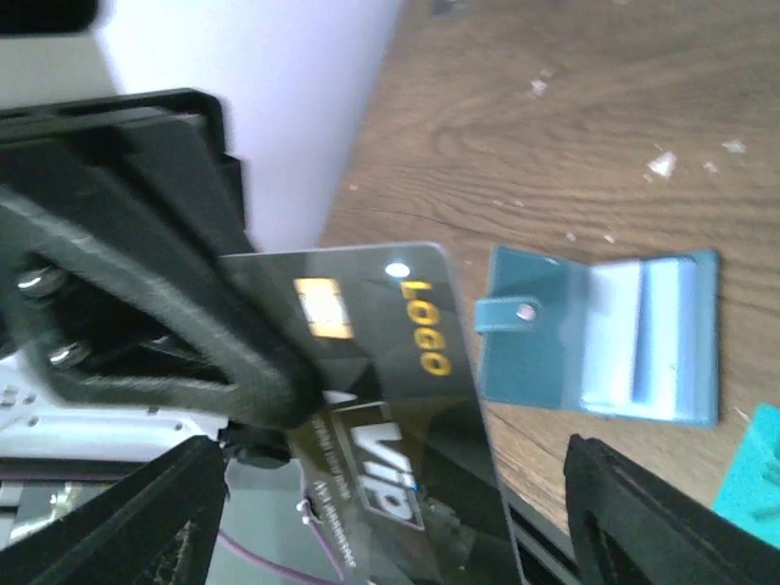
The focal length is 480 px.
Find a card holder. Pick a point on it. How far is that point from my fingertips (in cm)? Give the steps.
Where the fingertips would meet: at (395, 464), depth ≈ 9.5 cm
Card holder: at (613, 338), depth ≈ 30.1 cm
Ahead = object depth − fingertip depth = 30.1 − 9.5 = 20.6 cm
Right of the fingertips ≈ 14.2 cm
Down from the fingertips ≈ -0.5 cm
Straight-line distance = √(ahead² + right² + down²) = √(20.6² + 14.2² + (-0.5)²) = 25.0 cm
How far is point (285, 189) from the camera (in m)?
0.766
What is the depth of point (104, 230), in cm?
9.0
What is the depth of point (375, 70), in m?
0.785
